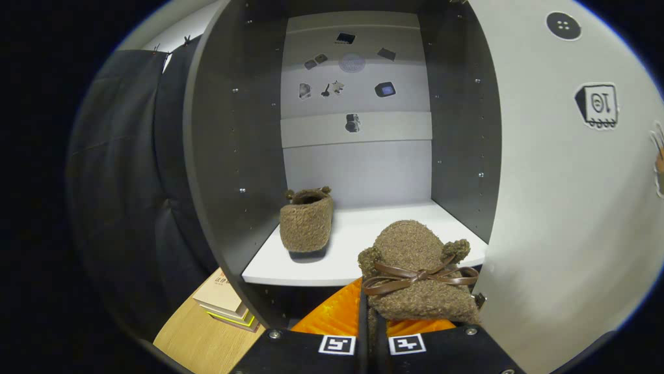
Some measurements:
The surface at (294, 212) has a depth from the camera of 26 cm.
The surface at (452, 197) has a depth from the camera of 35 cm.
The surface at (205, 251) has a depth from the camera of 81 cm.
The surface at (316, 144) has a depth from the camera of 46 cm.
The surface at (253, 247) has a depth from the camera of 30 cm.
